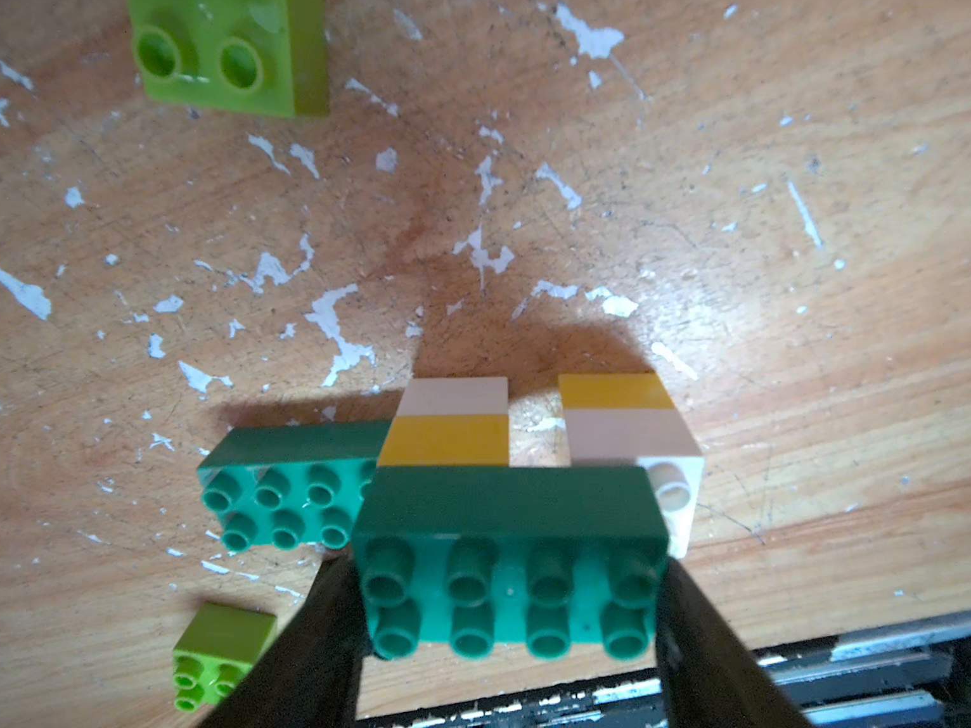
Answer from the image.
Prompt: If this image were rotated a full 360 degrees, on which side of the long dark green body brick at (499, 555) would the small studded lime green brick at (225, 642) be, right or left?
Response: left

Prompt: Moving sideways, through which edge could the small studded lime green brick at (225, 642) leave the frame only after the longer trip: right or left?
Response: right

